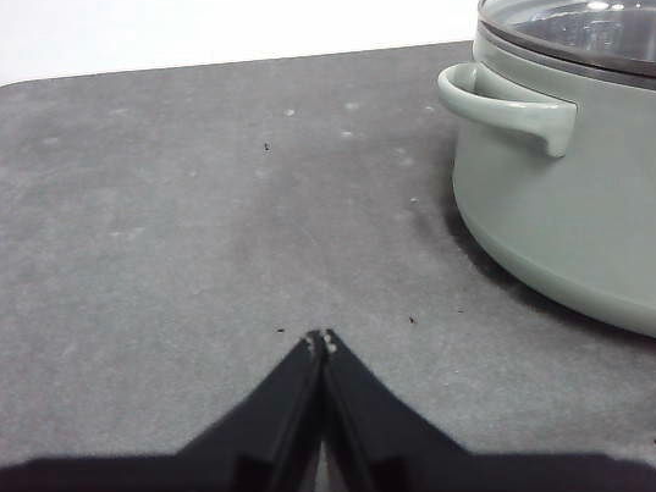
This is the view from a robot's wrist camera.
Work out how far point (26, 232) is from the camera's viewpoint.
40.1 centimeters
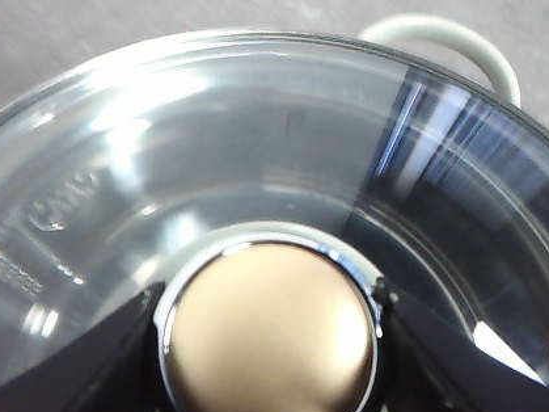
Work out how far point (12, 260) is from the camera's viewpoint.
20.2 centimeters
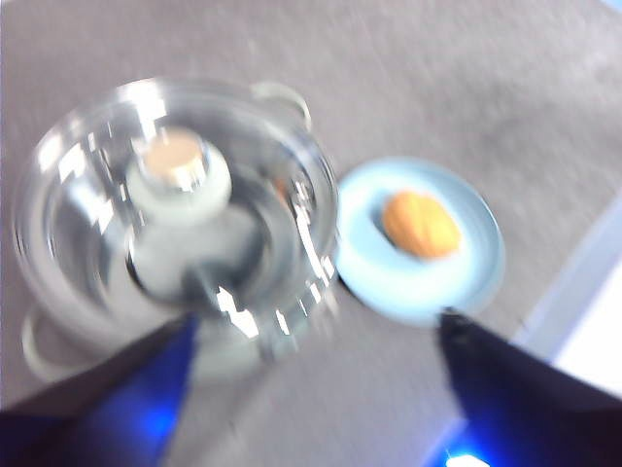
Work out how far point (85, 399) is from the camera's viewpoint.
6.4 centimeters
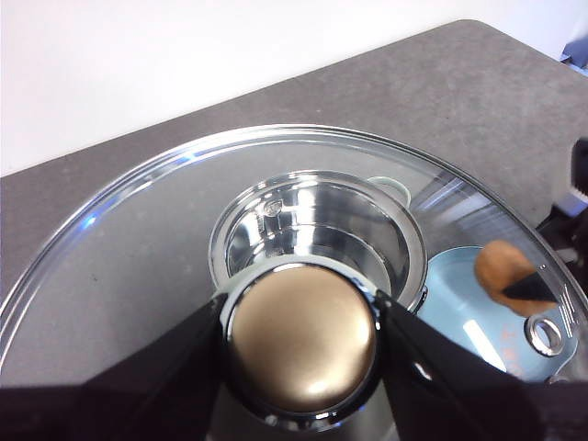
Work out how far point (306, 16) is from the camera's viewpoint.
86.0 centimeters
